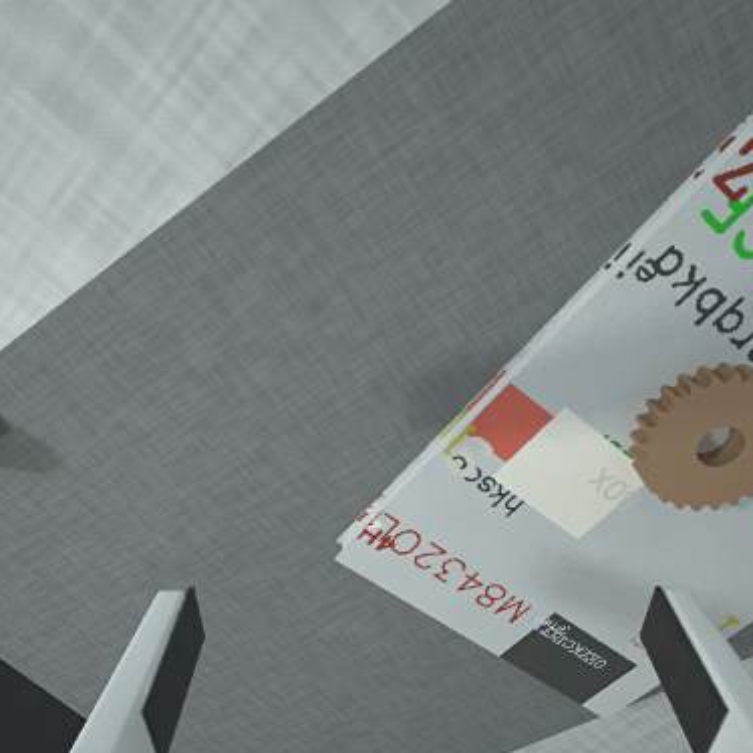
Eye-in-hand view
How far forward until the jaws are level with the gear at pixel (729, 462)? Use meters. 0.052 m
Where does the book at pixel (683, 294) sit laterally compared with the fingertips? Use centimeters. 7.6 cm right
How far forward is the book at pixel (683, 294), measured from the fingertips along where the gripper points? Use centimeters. 6.2 cm
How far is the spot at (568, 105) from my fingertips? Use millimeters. 133 mm
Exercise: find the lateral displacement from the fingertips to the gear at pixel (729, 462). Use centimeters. 9.8 cm right
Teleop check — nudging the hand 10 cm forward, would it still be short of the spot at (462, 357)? no
